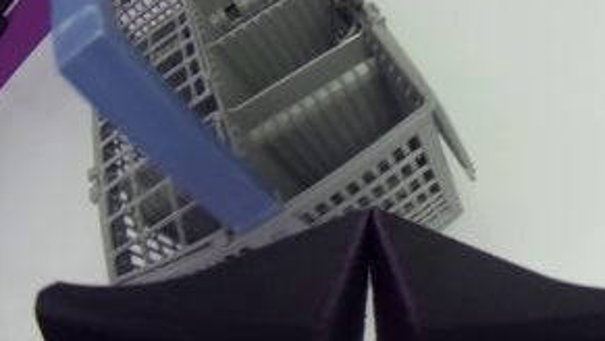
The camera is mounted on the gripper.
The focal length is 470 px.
<question>Estimate the distance between the camera and the spot at <80, 32>. (Unit: centimetres) Answer in JSON.</question>
<answer>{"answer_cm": 9.6}</answer>
<question>What's the camera depth reading for the spot at <572, 71>, in centimetres? Answer in JSON.</question>
<answer>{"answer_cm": 26.1}</answer>
<question>The spot at <150, 194> — depth, in centimetres? Answer in JSON.</question>
<answer>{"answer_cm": 20.0}</answer>
